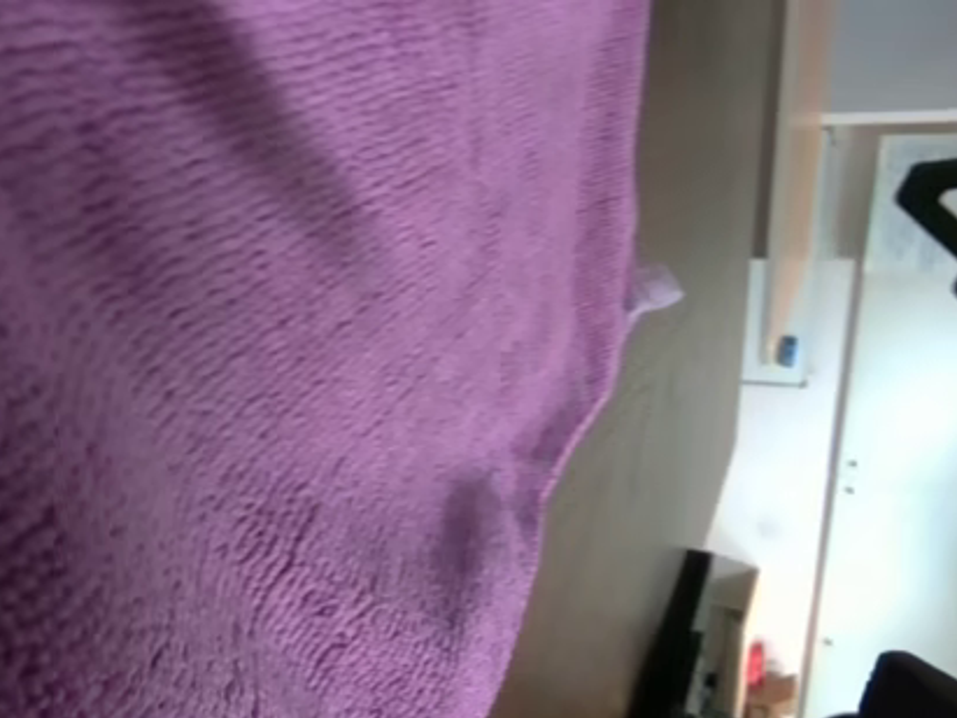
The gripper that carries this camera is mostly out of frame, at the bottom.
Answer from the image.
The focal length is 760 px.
Query: How far to go forward till I'm level with the lilac cloth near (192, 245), in centimetres? A rough figure will do.
Result: About 2cm.
Query: In the end effector frame, what up/down move lines me up with the lilac cloth, in centimetres? A rough figure will do.
Result: 5cm up.
Query: is the gripper right of the lilac cloth
Answer yes or no.
Result: Yes.
